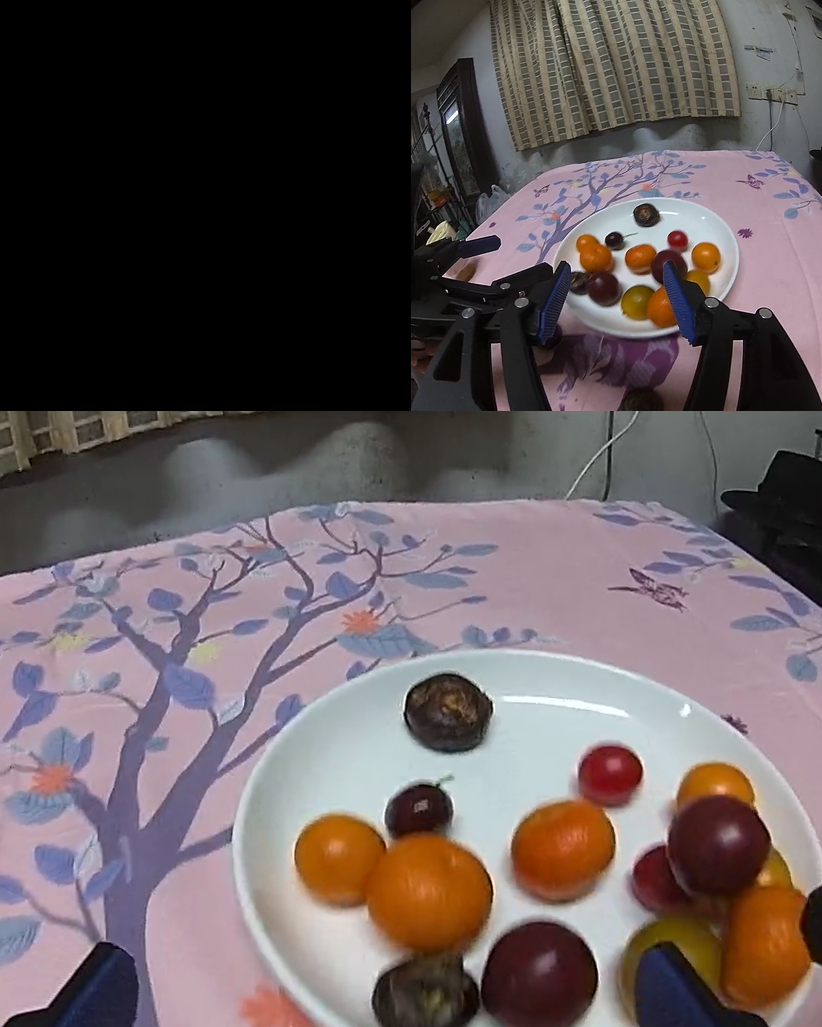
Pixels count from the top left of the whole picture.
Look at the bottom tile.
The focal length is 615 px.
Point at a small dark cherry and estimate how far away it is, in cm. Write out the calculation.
Position in the image: (419, 809)
Endpoints: (384, 814), (453, 803)
Span in the image = sqrt((453 - 384)^2 + (814 - 803)^2) = 70 px
True span ≈ 2.9 cm
Distance = focal length * true span / span in the image = 615 * 2.9 / 70 = 25.5 cm
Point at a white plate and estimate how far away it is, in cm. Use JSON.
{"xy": [294, 783], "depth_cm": 27.7}
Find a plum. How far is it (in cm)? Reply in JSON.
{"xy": [717, 844], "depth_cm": 18.7}
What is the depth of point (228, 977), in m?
0.22
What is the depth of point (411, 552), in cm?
52.5
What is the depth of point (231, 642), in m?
0.40
